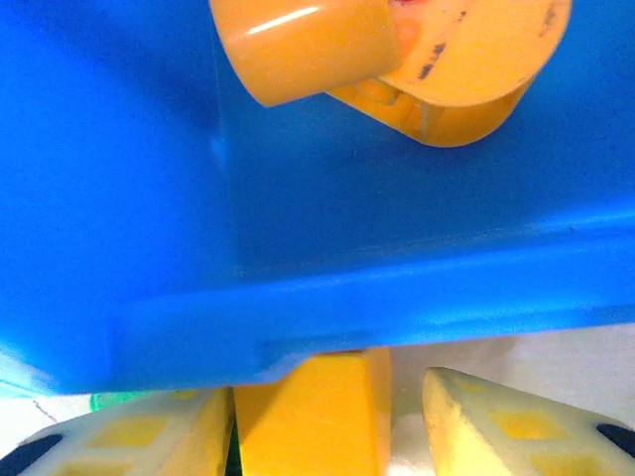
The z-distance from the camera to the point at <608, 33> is 0.099 meters.
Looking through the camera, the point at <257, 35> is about 0.070 meters away.
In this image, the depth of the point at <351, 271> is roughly 0.060 meters.
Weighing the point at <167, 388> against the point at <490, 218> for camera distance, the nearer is the point at <167, 388>.
